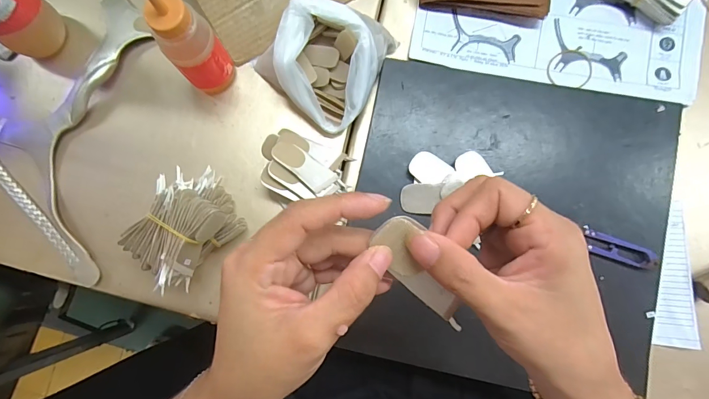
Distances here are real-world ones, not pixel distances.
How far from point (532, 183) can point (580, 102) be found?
98mm

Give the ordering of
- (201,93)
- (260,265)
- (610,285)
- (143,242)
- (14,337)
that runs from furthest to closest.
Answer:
(14,337) > (201,93) > (610,285) > (143,242) > (260,265)

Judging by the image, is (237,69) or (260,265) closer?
(260,265)

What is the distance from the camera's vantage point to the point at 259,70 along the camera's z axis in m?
0.40

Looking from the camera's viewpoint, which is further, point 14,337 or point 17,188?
point 14,337

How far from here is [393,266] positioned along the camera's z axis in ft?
0.63

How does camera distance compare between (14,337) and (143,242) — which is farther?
(14,337)

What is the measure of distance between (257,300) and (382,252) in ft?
0.21

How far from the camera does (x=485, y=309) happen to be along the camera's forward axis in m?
0.17

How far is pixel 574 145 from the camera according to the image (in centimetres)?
37.8

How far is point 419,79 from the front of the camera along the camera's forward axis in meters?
0.39

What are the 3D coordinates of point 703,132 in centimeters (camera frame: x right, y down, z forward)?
(36.0, -6.9, 39.4)

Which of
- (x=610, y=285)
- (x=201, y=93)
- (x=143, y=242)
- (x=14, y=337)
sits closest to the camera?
(x=143, y=242)

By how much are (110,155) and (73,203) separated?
0.07 meters

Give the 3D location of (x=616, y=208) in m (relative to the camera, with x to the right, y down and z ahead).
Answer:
(0.256, 0.009, 0.368)

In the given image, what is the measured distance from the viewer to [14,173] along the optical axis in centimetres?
38.9

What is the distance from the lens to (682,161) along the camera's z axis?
38.5 centimetres

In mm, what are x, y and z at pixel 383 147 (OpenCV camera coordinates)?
(29, -54, 377)

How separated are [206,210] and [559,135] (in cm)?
35.5

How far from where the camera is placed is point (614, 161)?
374 mm

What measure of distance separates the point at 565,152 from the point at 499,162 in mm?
66

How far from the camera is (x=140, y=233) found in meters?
0.32

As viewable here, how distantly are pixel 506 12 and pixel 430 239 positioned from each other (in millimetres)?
345
